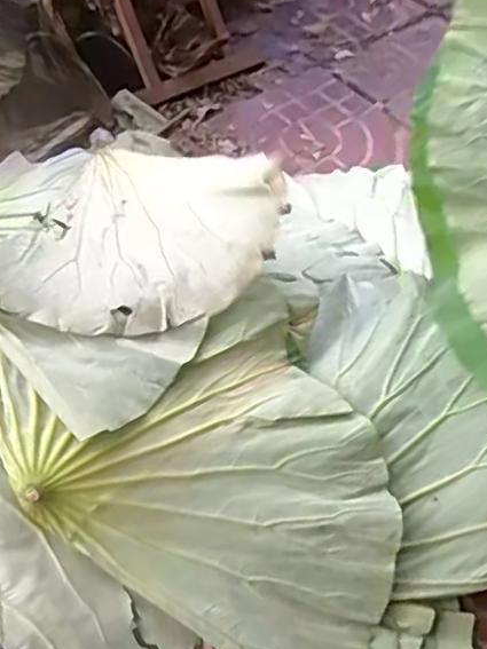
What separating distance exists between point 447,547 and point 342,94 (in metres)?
0.82

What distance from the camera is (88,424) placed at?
616mm

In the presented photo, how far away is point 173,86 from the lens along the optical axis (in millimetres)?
1190

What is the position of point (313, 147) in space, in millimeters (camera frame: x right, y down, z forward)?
(112, -284, 1140)

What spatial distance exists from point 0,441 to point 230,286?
277 mm

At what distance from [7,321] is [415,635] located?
19.79 inches

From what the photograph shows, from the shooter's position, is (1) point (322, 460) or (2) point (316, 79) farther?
(2) point (316, 79)

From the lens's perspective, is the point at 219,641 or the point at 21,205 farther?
the point at 21,205

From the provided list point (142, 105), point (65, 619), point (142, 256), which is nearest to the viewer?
point (65, 619)

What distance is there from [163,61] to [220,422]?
0.73 metres

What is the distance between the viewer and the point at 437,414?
2.445 ft

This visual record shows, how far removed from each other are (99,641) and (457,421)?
42.6 cm

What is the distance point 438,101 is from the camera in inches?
28.91

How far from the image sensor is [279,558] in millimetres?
637

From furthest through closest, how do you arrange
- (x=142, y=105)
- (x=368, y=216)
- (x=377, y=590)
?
(x=142, y=105) > (x=368, y=216) > (x=377, y=590)

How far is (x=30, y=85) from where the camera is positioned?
107.9cm

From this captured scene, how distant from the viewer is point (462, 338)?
28.98 inches

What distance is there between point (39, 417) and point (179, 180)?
0.34m

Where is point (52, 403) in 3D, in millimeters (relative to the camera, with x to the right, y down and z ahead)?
(-178, 74, 624)

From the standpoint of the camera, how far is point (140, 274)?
2.372ft

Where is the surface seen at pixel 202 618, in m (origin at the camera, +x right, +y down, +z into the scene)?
(-0.038, 0.269, 0.602)

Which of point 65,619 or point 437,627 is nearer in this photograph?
point 65,619

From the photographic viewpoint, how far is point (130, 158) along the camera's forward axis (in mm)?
872
